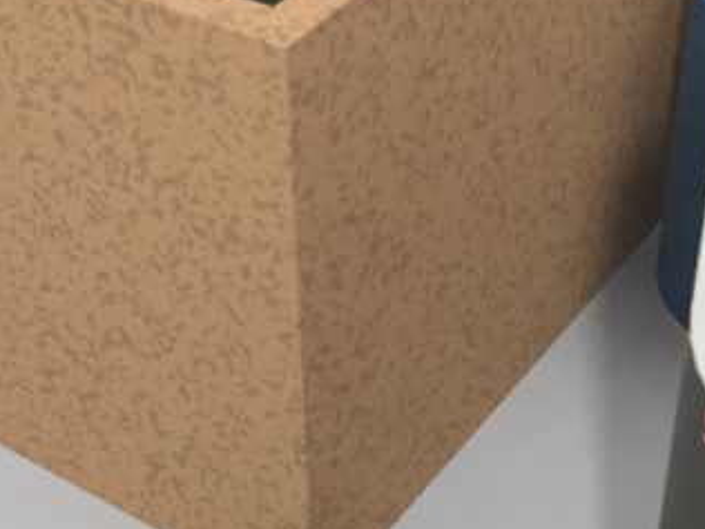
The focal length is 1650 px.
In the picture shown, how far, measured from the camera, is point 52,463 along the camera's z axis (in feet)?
1.51

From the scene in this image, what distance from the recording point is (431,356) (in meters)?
0.43

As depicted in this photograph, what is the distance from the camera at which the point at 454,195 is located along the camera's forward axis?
0.41 m

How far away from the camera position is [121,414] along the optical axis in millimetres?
425
